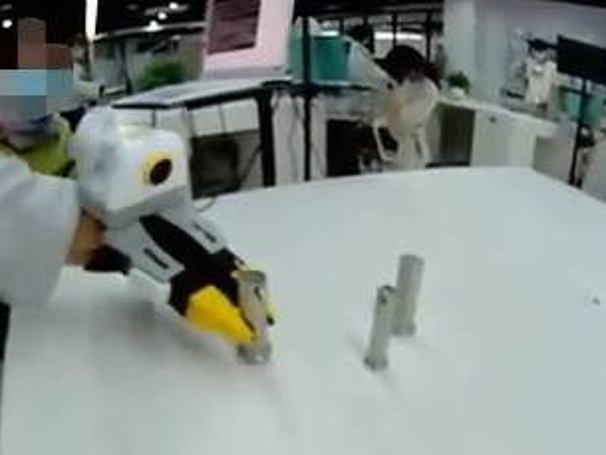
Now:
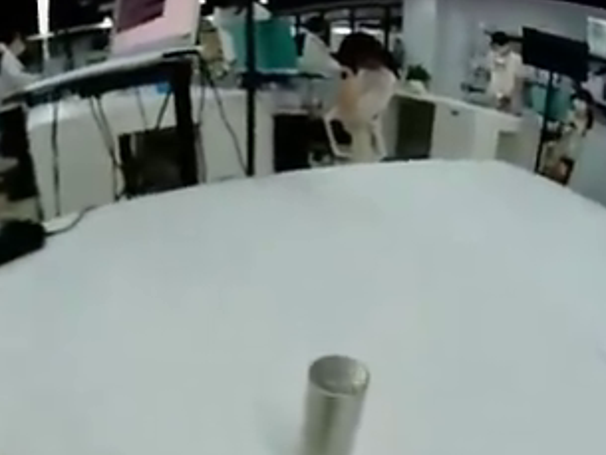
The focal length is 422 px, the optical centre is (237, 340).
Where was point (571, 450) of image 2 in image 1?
[538, 331]
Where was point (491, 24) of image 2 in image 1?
[528, 31]
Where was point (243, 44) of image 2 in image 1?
[300, 58]
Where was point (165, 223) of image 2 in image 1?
[278, 208]
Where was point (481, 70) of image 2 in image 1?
[520, 76]
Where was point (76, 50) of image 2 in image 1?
[126, 52]
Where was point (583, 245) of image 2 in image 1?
[577, 232]
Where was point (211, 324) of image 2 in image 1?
[328, 263]
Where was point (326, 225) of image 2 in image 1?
[388, 213]
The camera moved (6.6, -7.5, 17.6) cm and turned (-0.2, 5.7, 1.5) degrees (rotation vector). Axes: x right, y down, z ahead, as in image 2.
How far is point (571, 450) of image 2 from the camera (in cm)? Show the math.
Same point in image 1: (538, 331)
Lens distortion: too large to triangulate
Depth by eye: about 16.7 cm
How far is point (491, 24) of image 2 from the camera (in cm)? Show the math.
Same point in image 1: (528, 31)
Lens distortion: too large to triangulate
Depth by eye: about 320.8 cm
